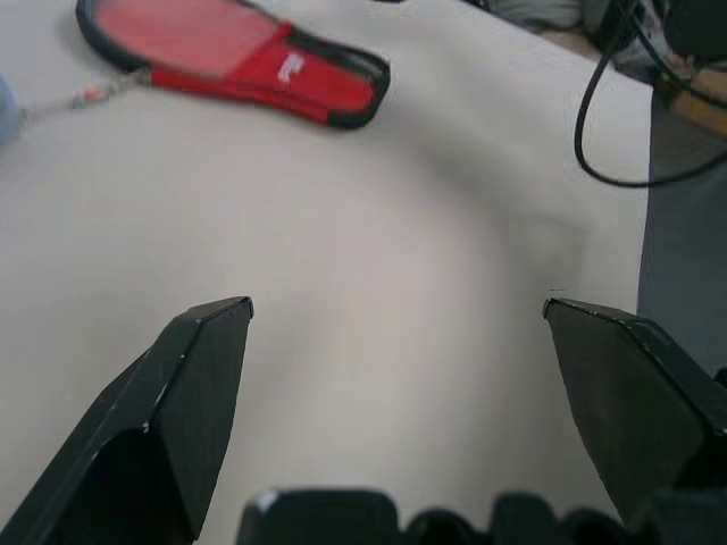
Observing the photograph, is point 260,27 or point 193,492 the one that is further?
point 260,27

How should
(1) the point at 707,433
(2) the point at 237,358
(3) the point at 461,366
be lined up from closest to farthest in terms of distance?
1. (1) the point at 707,433
2. (2) the point at 237,358
3. (3) the point at 461,366

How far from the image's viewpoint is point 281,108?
353 millimetres

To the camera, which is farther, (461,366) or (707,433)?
(461,366)

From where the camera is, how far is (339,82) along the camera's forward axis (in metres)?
0.380

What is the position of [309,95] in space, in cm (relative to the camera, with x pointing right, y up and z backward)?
(-4.3, 14.3, -35.7)

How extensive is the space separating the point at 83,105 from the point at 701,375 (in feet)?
1.202

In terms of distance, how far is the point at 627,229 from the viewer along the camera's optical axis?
36.2cm

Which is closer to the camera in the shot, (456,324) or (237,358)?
(237,358)

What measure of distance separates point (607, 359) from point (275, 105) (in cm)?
32.7

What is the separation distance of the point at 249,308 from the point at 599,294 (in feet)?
0.924

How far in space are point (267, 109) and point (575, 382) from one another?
322 mm

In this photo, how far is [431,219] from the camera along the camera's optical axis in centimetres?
31.5

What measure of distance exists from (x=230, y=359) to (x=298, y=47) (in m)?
0.387

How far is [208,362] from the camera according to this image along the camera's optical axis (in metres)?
0.075

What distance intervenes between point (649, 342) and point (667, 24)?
242 millimetres

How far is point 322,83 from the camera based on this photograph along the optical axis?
0.374 m

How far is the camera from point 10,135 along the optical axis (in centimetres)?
27.5

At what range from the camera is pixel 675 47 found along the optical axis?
23.4 centimetres

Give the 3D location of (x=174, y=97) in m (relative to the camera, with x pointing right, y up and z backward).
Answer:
(-0.142, 0.133, -0.333)

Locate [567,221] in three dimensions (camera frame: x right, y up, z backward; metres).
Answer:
(0.160, 0.041, -0.349)

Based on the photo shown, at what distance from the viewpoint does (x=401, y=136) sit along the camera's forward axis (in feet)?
1.201

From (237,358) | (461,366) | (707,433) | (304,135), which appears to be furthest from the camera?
(304,135)
